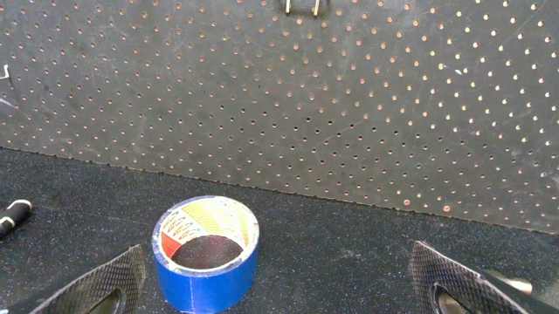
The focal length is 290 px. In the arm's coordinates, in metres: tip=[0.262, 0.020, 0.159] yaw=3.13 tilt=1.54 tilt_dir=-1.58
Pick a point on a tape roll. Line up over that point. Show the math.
Tape roll: pixel (207, 253)
Spot straight below the gripper: below the picture
Offset right in the picture ~ -0.055 m
Offset up in the picture ~ 0.124 m
Picture right, in the arm's axes = (cos(yaw), sin(yaw)) = (cos(3.13), sin(3.13)) = (-1.000, 0.012)
Picture up, in the arm's axes = (-sin(yaw), cos(yaw)) = (-0.012, -1.000)
Move = offset right * picture right + offset up * picture up = -0.055 * (-1.000, 0.012) + 0.124 * (-0.012, -1.000) = (0.054, -0.125) m
Target = tip + move = (0.262, 0.020) + (0.054, -0.125) = (0.316, -0.105) m
Length of the move = sqrt(0.054**2 + (-0.125)**2) = 0.136 m
Lined up before the move (within 0.02 m)? 0.136 >= 0.02, so no
